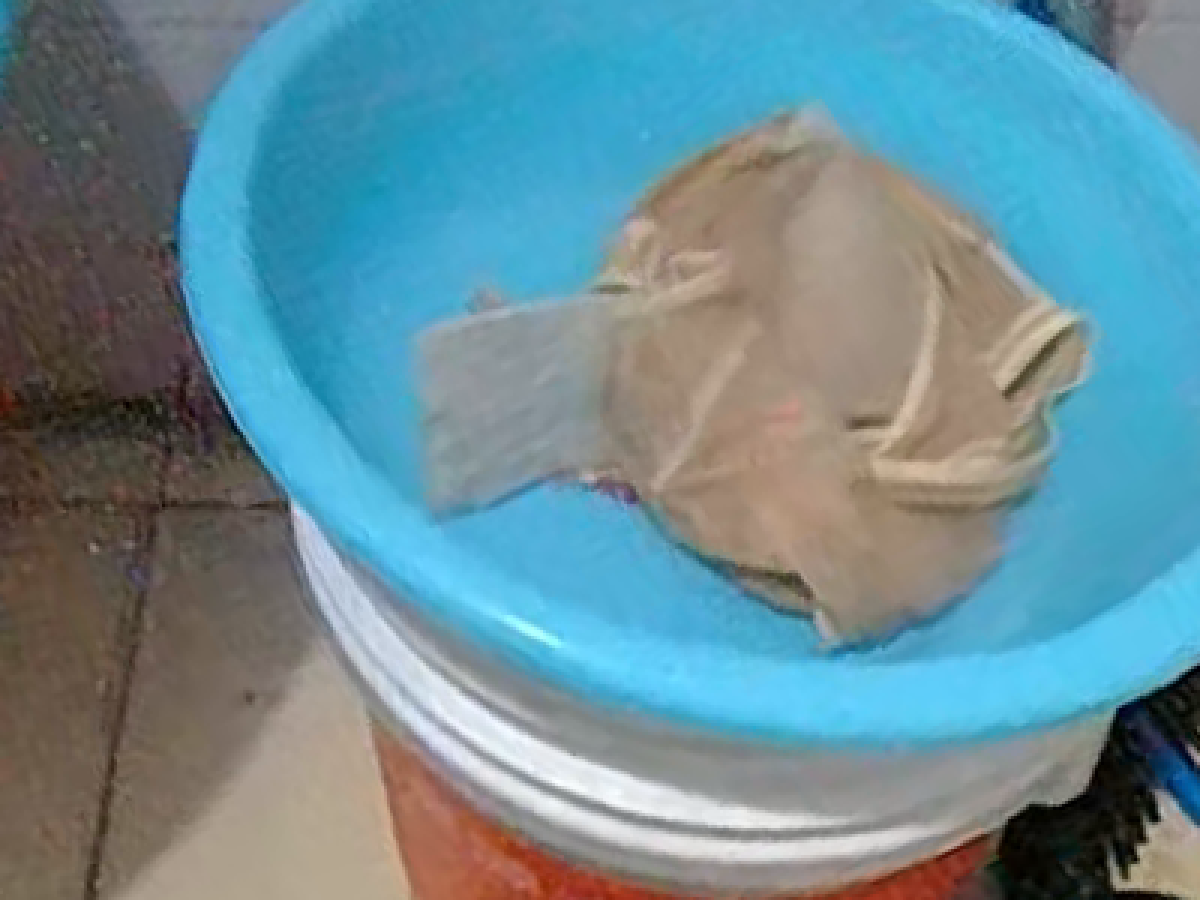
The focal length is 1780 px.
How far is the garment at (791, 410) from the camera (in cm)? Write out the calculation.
Edge pixels: (421, 334), (1006, 524)
Physical span ≈ 20.8 cm
Span in pixels = √((1006 − 421)² + (524 − 334)²) = 615 px
Depth = focal length × physical span / span in pixels = 1780 × 20.8 / 615 = 60.2 cm
